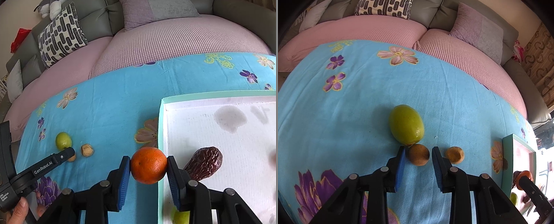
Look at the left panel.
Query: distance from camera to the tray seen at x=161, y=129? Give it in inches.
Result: 6.6 in
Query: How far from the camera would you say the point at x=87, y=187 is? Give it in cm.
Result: 17.8 cm
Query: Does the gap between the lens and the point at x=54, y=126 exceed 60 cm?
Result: no
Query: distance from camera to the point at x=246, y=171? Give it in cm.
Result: 11.3 cm
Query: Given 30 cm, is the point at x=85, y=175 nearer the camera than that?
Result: yes
